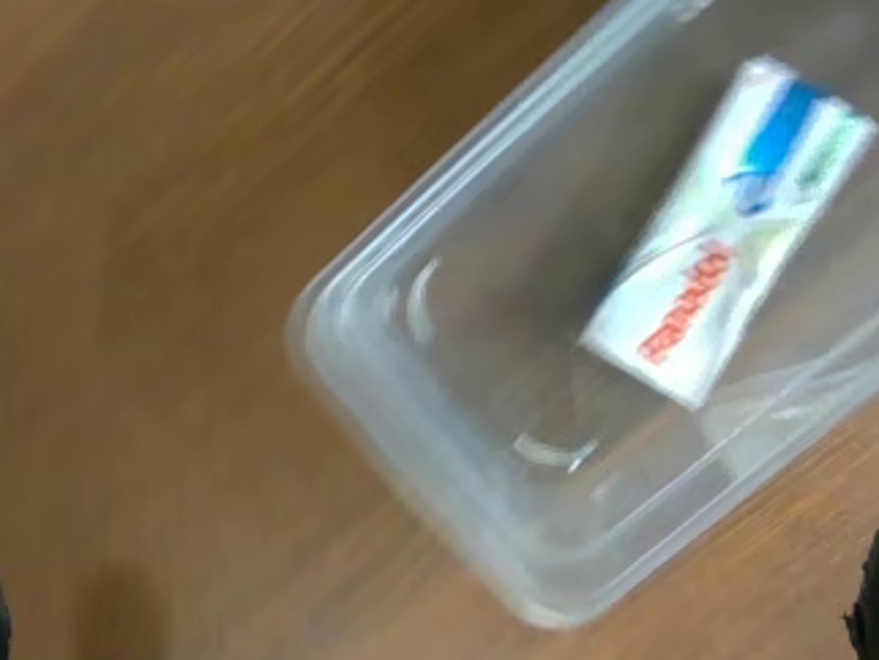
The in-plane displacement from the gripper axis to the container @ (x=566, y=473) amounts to 52 mm right and 164 mm down.
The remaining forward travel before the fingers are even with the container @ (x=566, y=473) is 218 mm.
